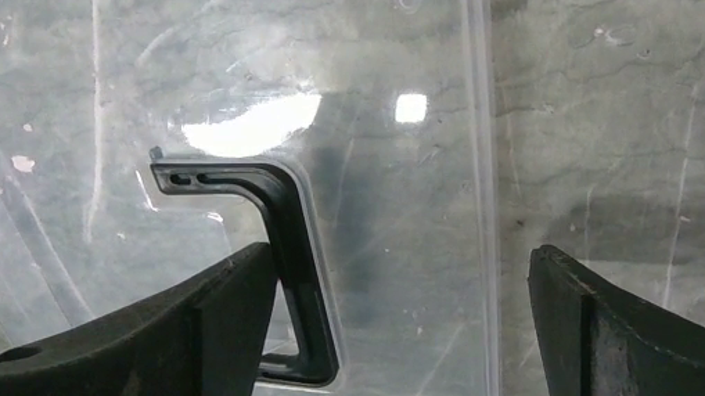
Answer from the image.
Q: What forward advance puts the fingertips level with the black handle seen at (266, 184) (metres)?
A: 0.017
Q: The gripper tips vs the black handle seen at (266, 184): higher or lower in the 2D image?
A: lower
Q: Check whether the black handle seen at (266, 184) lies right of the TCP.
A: no
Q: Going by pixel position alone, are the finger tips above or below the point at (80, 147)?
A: below
